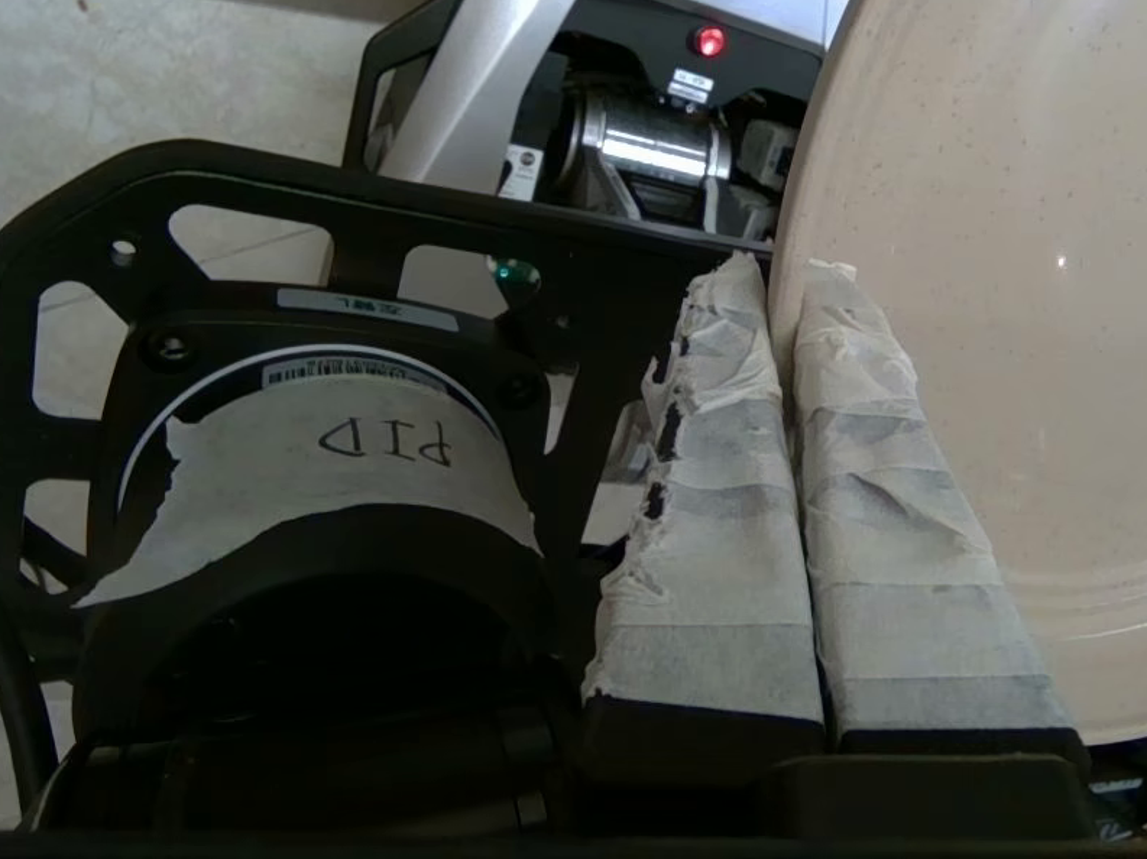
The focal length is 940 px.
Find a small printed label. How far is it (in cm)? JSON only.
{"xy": [301, 369], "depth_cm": 19.7}
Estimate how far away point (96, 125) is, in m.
0.965
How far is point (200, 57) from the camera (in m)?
0.970
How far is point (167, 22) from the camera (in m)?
0.946
